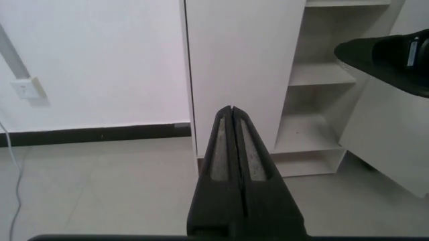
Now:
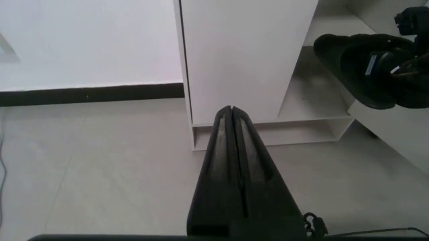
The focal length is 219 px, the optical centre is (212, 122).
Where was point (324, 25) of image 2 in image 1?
[306, 70]
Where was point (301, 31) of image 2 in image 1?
[286, 73]
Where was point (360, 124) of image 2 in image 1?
[353, 155]
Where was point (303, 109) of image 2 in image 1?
[298, 141]
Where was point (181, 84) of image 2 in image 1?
[188, 123]
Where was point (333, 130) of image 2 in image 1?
[329, 162]
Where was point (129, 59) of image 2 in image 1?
[142, 102]
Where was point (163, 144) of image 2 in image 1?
[170, 179]
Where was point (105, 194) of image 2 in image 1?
[113, 226]
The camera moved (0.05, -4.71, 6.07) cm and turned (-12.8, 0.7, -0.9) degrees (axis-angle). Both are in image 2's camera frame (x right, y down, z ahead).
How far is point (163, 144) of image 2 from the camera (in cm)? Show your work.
Match in image 1: (170, 179)
Lens distortion: small
Without the rotation = (170, 179) rotated by (12.8, -0.7, 0.9) degrees = (168, 128)
Parallax in y = 128 - 144 = -16 px
Pixels from centre = 128 - 122 = 6 px
Depth = (focal length × move down - pixels from centre × move ahead) / parallax = (219 × (-4.71) - 6 × 6.07) / (-16) = (-1031.49 - 36.42) / (-16) = -1067.91 / (-16) = 66.7 cm
